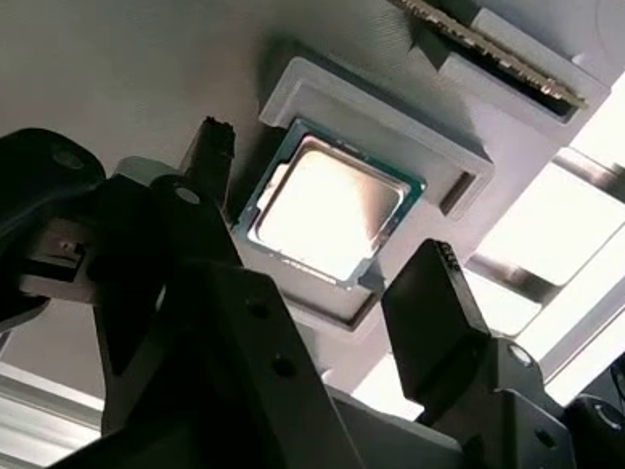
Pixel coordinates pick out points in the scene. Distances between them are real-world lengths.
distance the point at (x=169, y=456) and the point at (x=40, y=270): 0.046 m or so.
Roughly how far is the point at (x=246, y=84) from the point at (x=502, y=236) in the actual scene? My estimate is 0.089 m.
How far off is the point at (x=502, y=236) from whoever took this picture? Depth: 0.192 m.
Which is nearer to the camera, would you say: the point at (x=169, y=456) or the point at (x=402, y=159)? Looks like the point at (x=169, y=456).
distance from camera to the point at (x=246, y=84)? That's 0.157 m.
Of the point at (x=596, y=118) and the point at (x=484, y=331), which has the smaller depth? Closer: the point at (x=484, y=331)
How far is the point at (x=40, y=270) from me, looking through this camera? Maybe 0.100 m.
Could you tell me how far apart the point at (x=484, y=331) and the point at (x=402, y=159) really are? Roughly 0.051 m in a straight line.
